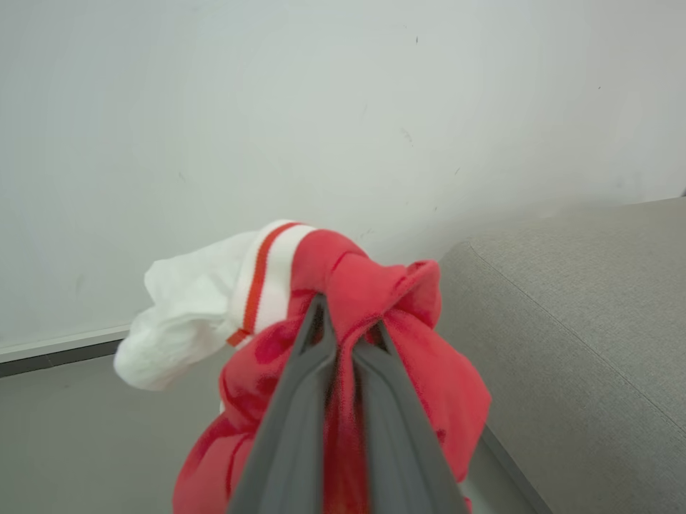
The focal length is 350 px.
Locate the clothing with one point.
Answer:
[441,383]

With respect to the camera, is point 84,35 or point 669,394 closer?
point 669,394

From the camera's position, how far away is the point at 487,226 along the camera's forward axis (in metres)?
0.989

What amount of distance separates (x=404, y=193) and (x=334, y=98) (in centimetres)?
27.5

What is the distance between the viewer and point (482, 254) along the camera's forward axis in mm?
594

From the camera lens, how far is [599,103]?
0.905 meters

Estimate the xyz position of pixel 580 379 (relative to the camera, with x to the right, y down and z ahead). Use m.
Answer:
(0.302, 0.156, 0.436)

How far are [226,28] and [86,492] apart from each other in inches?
29.19

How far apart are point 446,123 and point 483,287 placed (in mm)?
378

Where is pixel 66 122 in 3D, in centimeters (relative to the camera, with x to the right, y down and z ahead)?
(-39.1, -19.2, 48.1)

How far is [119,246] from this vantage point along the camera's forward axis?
608 millimetres

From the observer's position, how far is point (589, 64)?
0.816m

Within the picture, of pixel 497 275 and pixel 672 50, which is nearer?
pixel 497 275

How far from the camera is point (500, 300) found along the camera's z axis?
1.771ft

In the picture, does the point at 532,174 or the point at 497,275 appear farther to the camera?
the point at 532,174

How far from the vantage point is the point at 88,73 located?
462mm

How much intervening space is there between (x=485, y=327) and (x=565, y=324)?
0.113m

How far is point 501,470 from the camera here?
611mm
